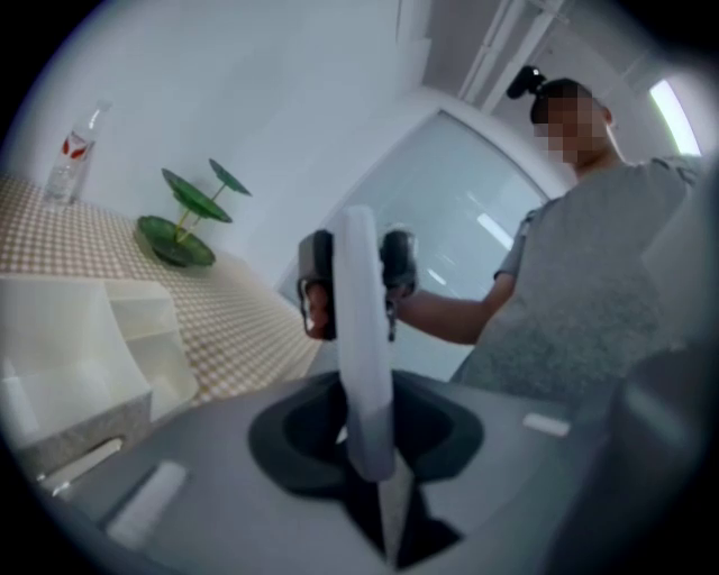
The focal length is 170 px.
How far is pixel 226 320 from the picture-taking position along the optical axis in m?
0.307

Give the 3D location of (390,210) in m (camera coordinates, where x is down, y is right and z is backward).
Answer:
(-0.369, 0.137, -0.761)

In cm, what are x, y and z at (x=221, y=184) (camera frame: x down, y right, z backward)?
(-35.9, -48.6, -43.6)

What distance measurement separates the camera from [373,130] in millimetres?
712

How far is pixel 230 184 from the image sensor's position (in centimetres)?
35.2

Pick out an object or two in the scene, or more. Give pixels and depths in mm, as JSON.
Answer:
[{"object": "remote control", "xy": [361, 337], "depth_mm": 79}]

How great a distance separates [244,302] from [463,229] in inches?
38.41

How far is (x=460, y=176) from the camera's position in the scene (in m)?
0.774

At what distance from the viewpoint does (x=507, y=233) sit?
76.4 cm

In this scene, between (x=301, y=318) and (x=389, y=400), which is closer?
(x=389, y=400)

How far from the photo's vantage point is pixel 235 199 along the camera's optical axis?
513mm

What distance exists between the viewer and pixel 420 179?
0.769 m

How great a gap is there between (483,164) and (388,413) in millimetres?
1328

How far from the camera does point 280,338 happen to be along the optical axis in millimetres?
416

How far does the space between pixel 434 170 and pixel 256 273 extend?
3.433ft

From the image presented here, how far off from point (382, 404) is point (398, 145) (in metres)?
1.120

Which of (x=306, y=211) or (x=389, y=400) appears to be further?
(x=306, y=211)

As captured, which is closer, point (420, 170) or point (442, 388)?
point (442, 388)
